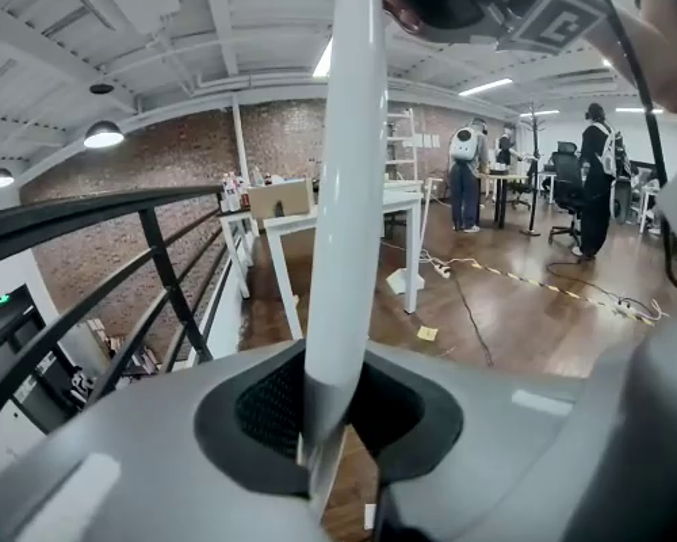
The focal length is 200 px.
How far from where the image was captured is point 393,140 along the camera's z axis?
3323 mm

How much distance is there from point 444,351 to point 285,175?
353.1cm

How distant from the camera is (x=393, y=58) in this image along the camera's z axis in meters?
2.530

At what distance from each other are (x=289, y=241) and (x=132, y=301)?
376.6cm

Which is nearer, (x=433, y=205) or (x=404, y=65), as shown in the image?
(x=404, y=65)

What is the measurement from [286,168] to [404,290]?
9.931ft

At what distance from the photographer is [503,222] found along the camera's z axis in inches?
100.20

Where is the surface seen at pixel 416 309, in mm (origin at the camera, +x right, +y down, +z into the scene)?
(530, 269, 1374)

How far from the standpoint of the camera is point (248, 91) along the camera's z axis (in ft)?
8.152

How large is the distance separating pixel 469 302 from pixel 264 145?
3692 mm

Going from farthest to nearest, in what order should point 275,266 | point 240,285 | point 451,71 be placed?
1. point 451,71
2. point 240,285
3. point 275,266

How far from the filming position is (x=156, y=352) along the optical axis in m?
3.677

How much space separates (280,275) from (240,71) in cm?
387.5

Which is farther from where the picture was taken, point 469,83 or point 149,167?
point 469,83

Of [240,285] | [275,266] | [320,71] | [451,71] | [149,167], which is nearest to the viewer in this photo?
[275,266]

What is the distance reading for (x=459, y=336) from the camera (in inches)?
43.39

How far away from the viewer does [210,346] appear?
97.4 centimetres

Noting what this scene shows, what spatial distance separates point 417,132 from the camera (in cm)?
395.3

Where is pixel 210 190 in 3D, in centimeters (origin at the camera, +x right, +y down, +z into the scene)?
(-101.7, -62.4, 135.3)

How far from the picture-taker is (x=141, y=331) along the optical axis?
45.3 cm

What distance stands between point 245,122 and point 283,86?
97.4cm

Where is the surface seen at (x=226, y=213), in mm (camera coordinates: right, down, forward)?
(-849, -425, 1372)

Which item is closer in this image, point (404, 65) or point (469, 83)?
point (404, 65)
